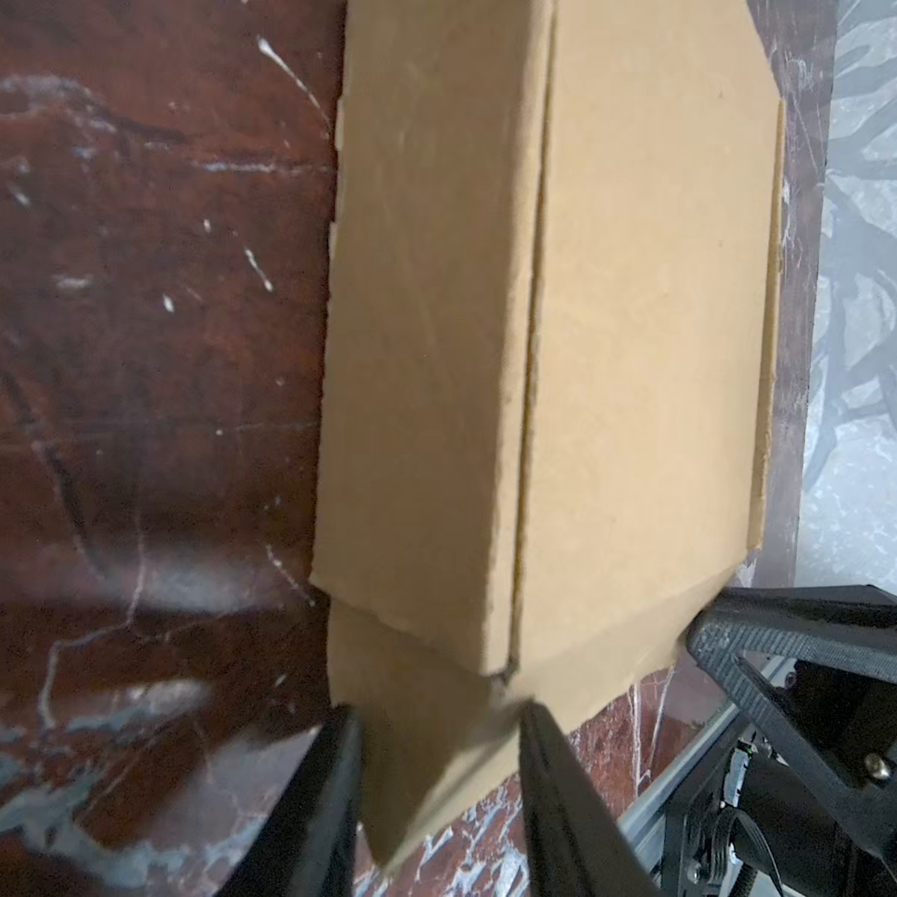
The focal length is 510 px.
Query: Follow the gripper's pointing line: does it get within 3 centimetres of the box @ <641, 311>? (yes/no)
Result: No
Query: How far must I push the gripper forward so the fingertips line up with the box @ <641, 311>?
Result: 4.6 centimetres forward.
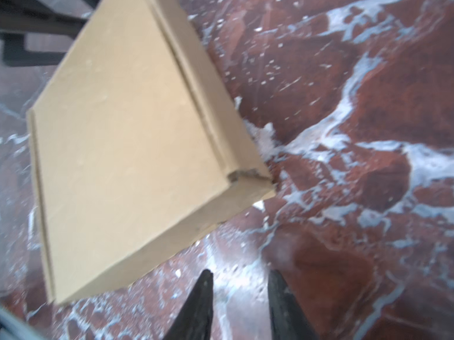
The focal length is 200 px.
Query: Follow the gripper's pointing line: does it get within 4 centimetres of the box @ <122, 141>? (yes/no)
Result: No
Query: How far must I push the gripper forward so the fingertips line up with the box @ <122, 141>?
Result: 4.5 centimetres forward.
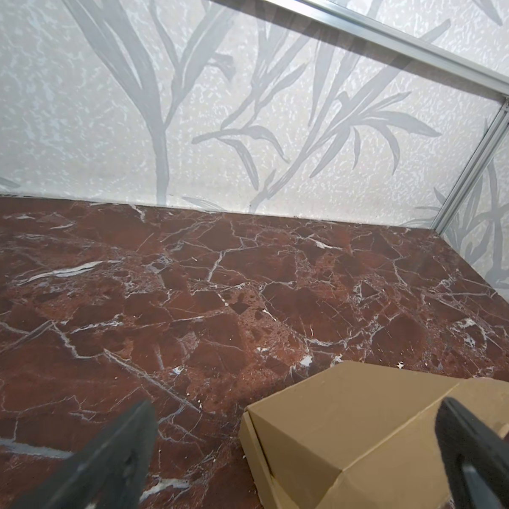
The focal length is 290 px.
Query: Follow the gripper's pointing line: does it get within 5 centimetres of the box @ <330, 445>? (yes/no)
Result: No
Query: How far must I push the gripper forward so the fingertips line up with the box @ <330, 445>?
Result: 5.9 centimetres forward.
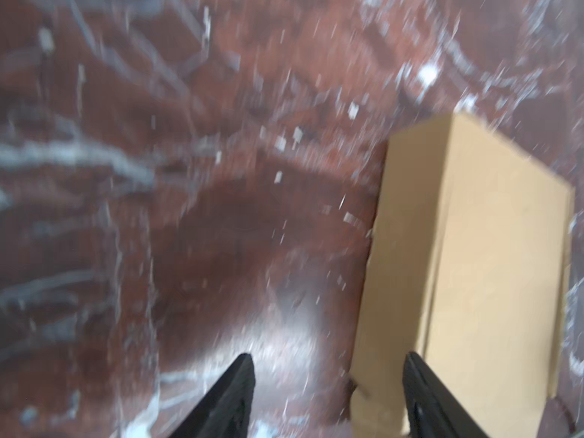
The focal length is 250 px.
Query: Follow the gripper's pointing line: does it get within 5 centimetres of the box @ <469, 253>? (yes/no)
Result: No
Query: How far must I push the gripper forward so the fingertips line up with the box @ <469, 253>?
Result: 5.5 centimetres forward.
